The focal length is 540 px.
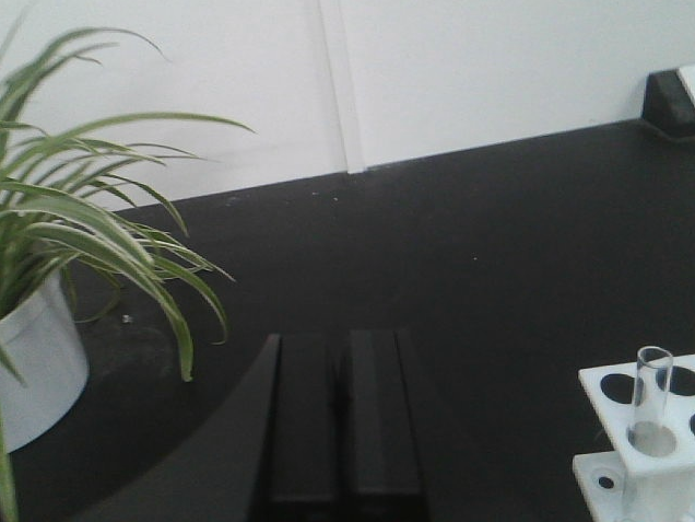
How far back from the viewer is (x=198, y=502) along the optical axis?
67 millimetres

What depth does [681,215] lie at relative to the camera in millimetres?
604

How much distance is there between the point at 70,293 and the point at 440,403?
25.85 inches

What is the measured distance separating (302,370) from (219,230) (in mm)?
653

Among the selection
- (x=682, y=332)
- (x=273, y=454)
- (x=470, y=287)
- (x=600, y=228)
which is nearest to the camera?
(x=273, y=454)

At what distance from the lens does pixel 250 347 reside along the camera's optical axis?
0.536 meters

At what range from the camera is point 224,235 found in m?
0.718

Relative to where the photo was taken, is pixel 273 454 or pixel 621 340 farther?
pixel 621 340

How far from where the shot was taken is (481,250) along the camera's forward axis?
60.7cm

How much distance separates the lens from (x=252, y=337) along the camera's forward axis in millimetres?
547

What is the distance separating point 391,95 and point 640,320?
17.43 inches

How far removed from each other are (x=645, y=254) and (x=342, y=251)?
0.319 metres

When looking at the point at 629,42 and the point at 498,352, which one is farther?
the point at 629,42

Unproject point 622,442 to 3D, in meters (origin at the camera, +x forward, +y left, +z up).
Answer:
(0.297, -0.145, -0.096)

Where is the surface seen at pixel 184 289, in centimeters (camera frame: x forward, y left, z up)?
(63.4, 19.1, -3.3)

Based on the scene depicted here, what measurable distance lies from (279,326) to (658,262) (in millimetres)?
383

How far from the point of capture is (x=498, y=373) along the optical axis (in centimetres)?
46.4

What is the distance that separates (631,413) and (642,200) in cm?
40.6

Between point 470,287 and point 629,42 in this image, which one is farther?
point 629,42

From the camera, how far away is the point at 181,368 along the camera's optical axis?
1.720ft

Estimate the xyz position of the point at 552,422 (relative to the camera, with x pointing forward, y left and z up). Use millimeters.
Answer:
(419, -153, -121)

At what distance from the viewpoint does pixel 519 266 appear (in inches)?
22.57

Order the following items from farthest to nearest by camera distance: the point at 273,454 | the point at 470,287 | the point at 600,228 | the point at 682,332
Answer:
the point at 600,228 > the point at 470,287 > the point at 682,332 > the point at 273,454
